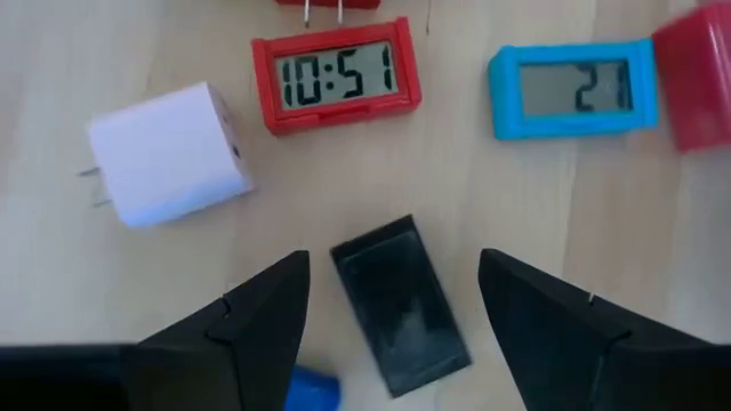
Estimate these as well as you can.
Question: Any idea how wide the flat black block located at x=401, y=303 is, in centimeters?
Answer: 3.4cm, roughly.

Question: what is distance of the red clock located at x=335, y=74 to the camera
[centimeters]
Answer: Close to 14.8cm.

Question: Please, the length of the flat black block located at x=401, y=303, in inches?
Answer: Somewhere around 2.4in.

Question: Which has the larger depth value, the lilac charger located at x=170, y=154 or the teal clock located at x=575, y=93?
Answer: The farther one is the teal clock.

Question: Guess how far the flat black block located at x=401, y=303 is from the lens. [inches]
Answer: Roughly 5.6in from the viewpoint.

